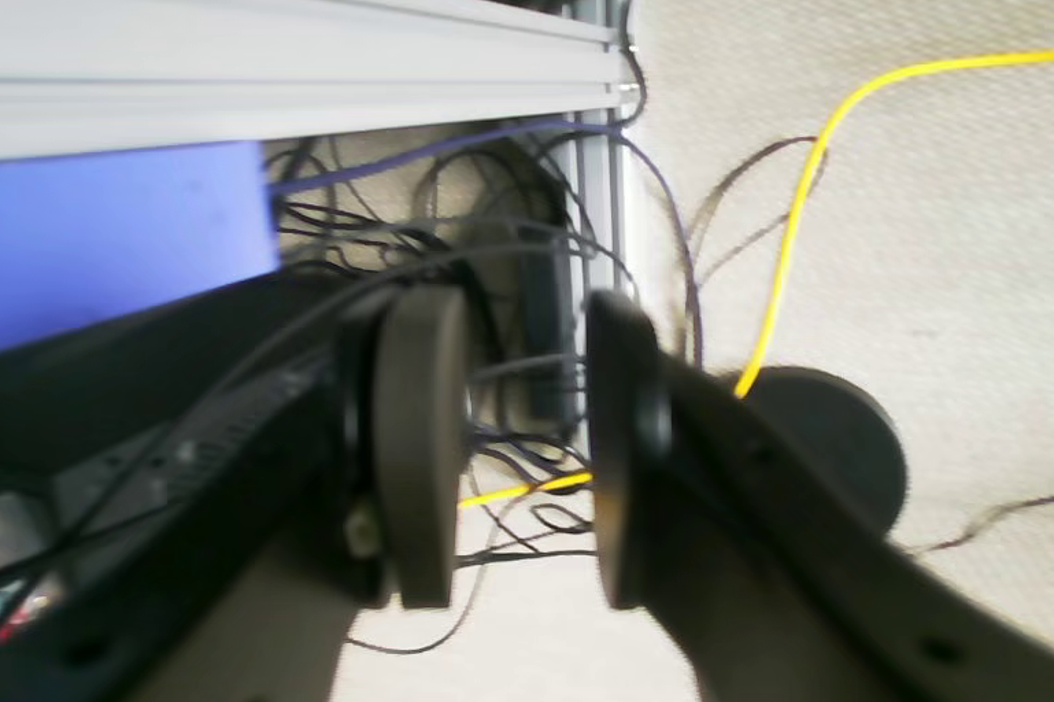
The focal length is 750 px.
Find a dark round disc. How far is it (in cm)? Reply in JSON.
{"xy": [847, 438], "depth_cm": 67.8}
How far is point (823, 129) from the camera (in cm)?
61.9
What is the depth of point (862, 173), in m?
0.622
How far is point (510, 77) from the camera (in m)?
0.439
